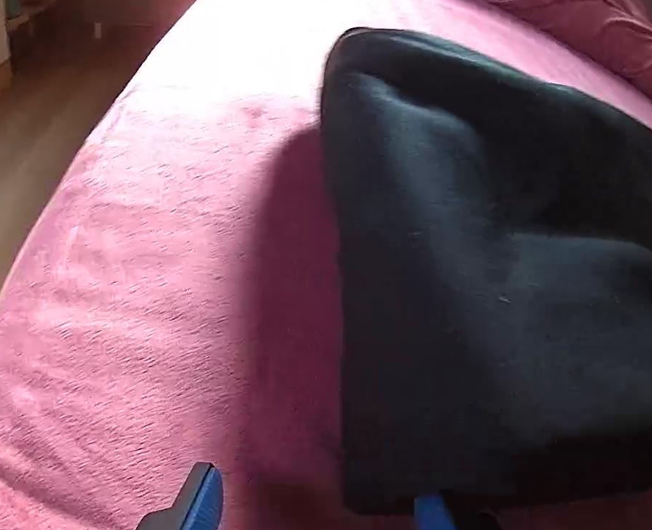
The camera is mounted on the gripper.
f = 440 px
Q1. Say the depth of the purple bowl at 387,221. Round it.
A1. Can't see any purple bowl.

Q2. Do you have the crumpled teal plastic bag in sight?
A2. Nope.

